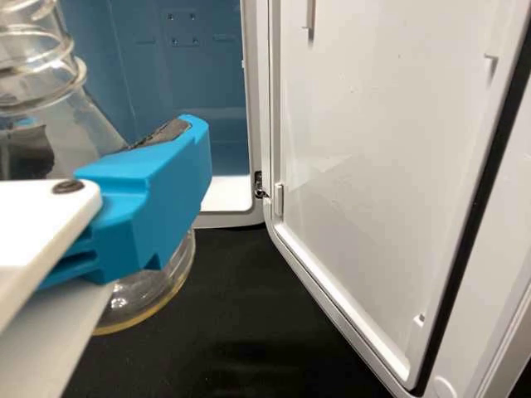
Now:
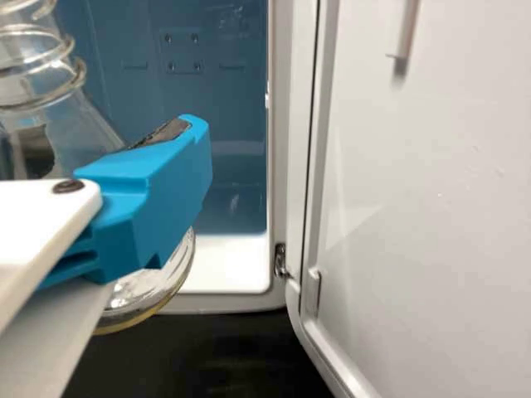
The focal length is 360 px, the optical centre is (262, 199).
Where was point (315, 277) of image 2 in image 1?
[279, 187]
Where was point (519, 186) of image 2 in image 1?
[359, 97]
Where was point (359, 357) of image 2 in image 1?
[306, 236]
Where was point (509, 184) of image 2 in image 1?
[355, 97]
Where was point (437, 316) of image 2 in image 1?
[336, 187]
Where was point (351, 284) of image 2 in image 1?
[299, 186]
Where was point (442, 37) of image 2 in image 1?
[326, 16]
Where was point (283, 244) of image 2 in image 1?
[260, 172]
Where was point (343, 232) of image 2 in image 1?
[293, 150]
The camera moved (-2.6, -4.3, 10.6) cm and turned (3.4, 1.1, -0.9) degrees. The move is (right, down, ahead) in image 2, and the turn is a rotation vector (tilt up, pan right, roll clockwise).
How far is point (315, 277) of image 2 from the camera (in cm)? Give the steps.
Match in image 1: (279, 187)
Lens distortion: small
Without the rotation = (279, 187) rotated by (-3.4, -1.1, 0.9) degrees = (272, 209)
Disparity in y = 209 - 277 = -68 px
Pixels from centre = 209 - 199 = 10 px
Depth = (focal length * move down - pixels from centre * move ahead) / disparity = (360 * (-4.3) - 10 * 10.6) / (-68) = (-1548 - 106) / (-68) = -1654 / (-68) = 24.3 cm
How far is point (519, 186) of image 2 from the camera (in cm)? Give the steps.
Match in image 1: (359, 97)
Lens distortion: small
Without the rotation = (359, 97) rotated by (-3.4, -1.1, 0.9) degrees = (352, 122)
Disparity in x = 352 - 519 = -167 px
Pixels from centre = 352 - 262 = 90 px
Depth = (focal length * move right - pixels from centre * move ahead) / disparity = (360 * (-2.6) - 90 * 10.6) / (-167) = (-936 - 954) / (-167) = -1890 / (-167) = 11.3 cm
